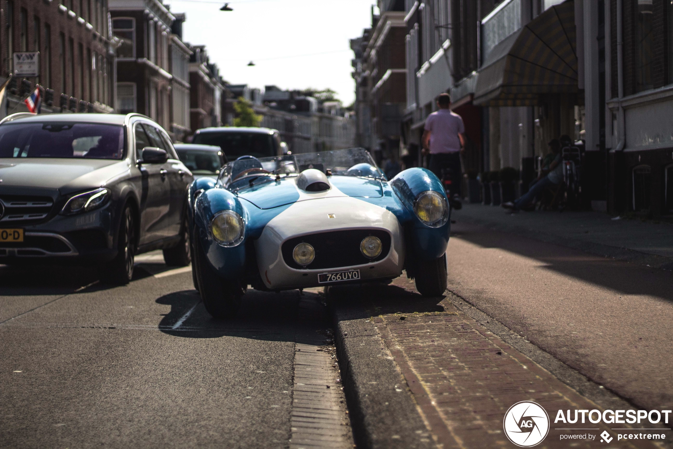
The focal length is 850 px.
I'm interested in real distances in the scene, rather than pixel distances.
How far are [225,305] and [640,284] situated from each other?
3082 millimetres

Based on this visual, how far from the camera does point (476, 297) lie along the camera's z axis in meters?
6.20

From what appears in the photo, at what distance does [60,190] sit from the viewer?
7551 mm

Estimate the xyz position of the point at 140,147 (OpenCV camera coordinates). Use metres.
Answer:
(-2.12, -0.84, 9.28)

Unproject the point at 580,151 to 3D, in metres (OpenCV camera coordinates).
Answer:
(4.49, -1.35, 15.73)

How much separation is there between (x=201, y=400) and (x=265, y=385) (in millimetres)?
397

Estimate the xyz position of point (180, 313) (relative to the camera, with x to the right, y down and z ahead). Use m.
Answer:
(-1.17, 0.67, 6.42)

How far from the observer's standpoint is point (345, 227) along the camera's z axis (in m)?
5.64

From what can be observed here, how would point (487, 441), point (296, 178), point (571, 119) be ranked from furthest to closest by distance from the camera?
point (571, 119), point (296, 178), point (487, 441)

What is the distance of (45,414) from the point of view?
3.70 meters

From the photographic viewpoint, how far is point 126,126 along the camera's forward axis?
9.09 metres

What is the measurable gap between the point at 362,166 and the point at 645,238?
3.79m

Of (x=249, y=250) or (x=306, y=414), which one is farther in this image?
(x=249, y=250)

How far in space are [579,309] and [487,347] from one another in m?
1.42

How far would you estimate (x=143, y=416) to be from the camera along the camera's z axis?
12.0 feet

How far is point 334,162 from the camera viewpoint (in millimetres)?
7500

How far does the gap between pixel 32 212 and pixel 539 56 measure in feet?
37.9

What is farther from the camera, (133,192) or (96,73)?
(96,73)

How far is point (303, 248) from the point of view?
5.62 metres

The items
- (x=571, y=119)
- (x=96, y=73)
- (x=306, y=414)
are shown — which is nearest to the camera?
(x=306, y=414)

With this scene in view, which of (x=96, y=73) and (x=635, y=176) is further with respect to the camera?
(x=96, y=73)

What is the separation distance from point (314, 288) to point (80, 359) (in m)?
3.46

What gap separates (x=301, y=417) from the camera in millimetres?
3686
